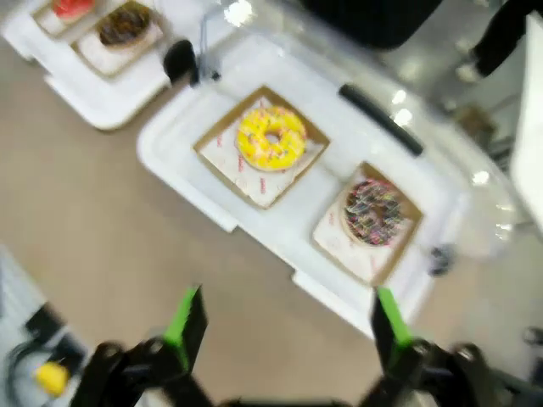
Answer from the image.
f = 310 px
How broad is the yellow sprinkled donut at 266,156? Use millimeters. About 92mm.
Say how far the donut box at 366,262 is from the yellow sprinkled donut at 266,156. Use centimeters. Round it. I'd say 21cm.
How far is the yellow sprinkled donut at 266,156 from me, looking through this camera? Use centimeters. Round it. Depth: 40cm.
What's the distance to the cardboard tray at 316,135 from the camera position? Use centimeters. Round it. 42cm or so.
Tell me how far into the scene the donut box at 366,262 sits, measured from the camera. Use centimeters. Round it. Roughly 43cm.
